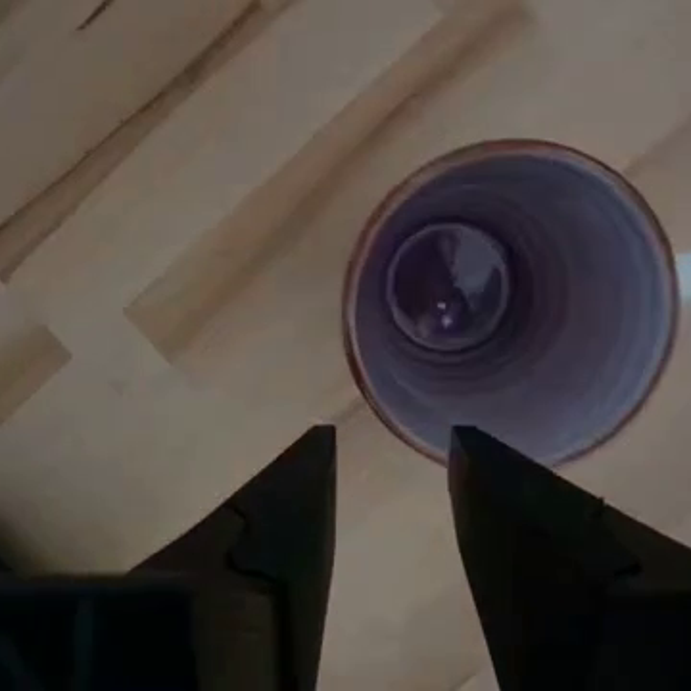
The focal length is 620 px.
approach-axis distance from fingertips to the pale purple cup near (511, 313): 123 millimetres.
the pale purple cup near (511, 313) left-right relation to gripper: Right.
